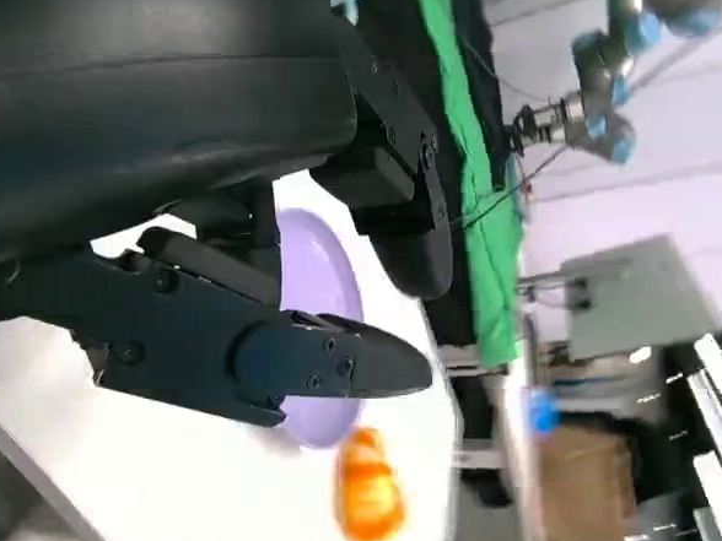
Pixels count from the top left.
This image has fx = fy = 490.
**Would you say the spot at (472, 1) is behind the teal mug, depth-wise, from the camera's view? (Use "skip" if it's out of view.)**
skip

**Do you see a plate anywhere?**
yes

